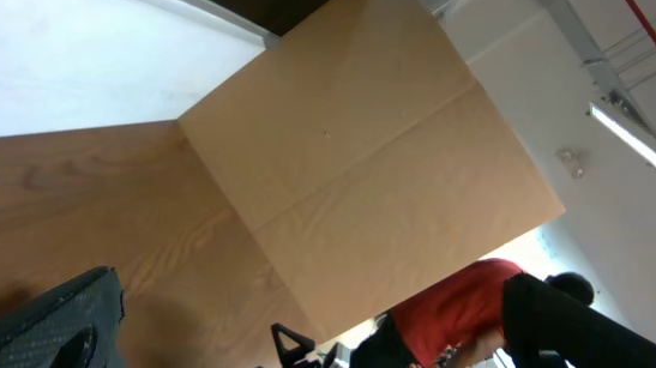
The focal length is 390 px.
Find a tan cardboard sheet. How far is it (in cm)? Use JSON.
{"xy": [353, 139], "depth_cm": 109.5}
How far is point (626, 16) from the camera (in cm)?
275.8
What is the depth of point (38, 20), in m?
0.473
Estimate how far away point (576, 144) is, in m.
3.250
